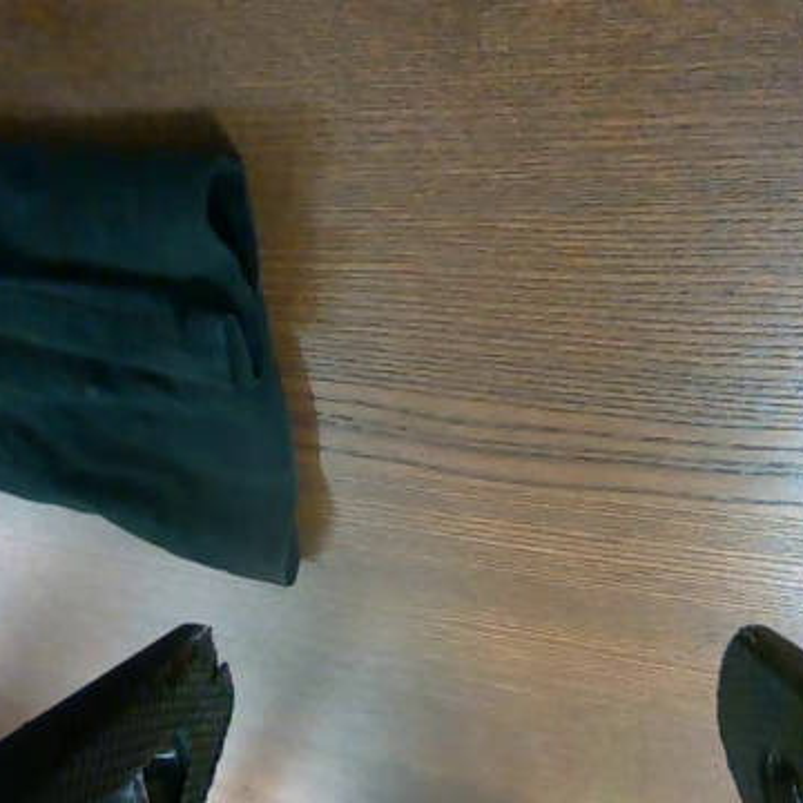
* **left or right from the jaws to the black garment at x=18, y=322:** left
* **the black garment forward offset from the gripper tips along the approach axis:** 5.4 inches
